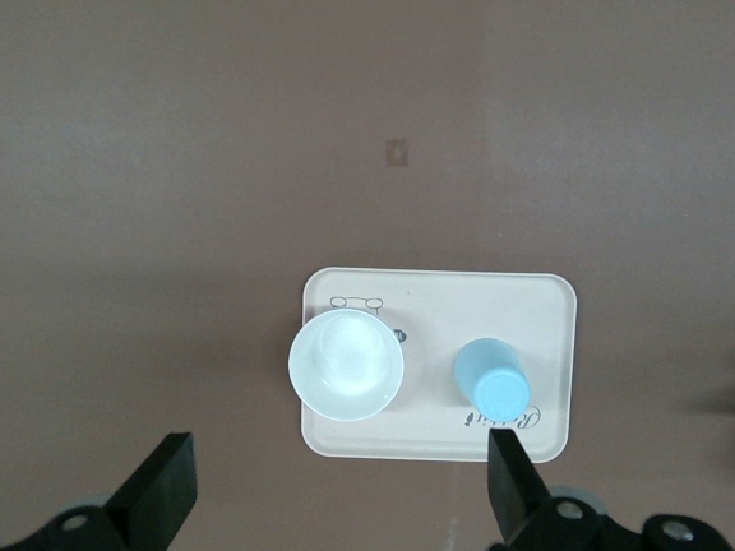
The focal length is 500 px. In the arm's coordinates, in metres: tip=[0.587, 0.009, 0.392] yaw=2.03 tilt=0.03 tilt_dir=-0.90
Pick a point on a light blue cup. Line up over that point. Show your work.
Light blue cup: pixel (489, 374)
Spot straight below the gripper: (377, 275)
Gap right in the image ≈ 0.110 m
Gap up in the image ≈ -0.088 m
Image right, in the arm's axes = (cos(yaw), sin(yaw)) = (cos(2.03), sin(2.03)) = (-0.443, 0.896)
Image up, in the arm's axes = (-sin(yaw), cos(yaw)) = (-0.896, -0.443)
Move = gap right × image right + gap up × image up = 0.110 × (-0.443, 0.896) + (-0.088) × (-0.896, -0.443) = (0.030, 0.138) m
New position = tip + move = (0.587, 0.009) + (0.030, 0.138) = (0.617, 0.147) m
Length of the move = √(0.030² + 0.138²) = 0.141 m
Lined up before moving (within 0.02 m)? 0.141 ≥ 0.02, so no
